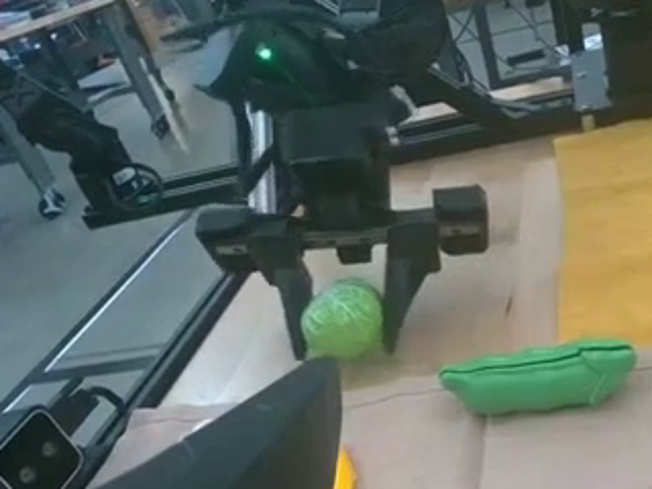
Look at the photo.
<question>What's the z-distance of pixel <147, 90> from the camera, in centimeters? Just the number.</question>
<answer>446.5</answer>
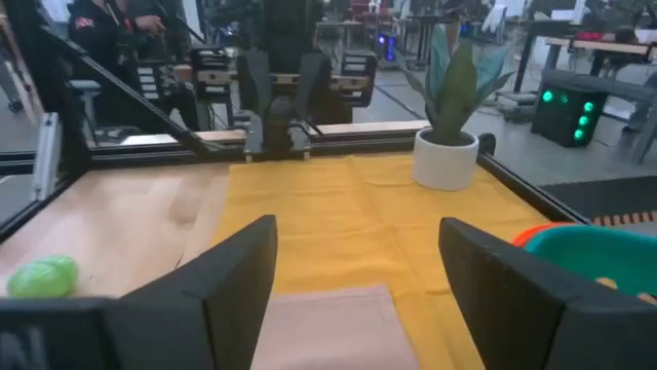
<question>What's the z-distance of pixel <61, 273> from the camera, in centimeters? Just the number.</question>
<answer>31.8</answer>
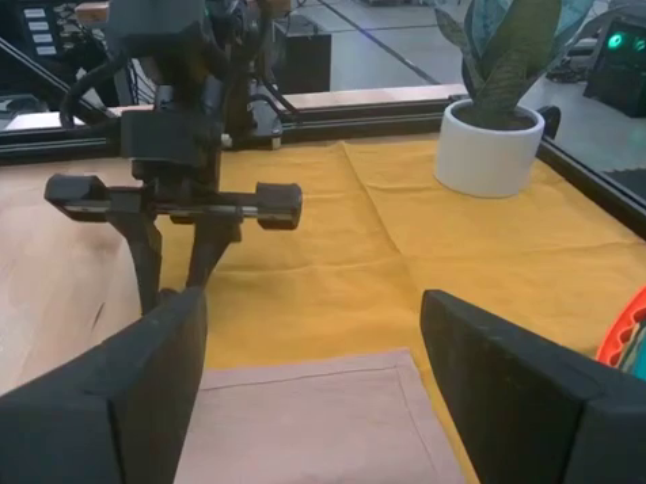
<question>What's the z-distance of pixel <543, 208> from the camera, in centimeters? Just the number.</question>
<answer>46.5</answer>
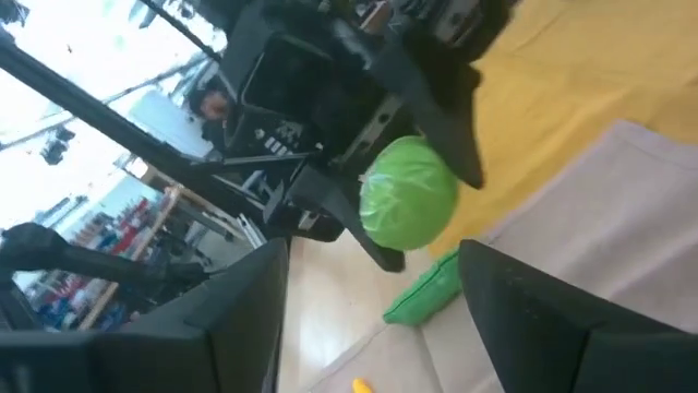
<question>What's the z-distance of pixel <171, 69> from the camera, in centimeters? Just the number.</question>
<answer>357.5</answer>
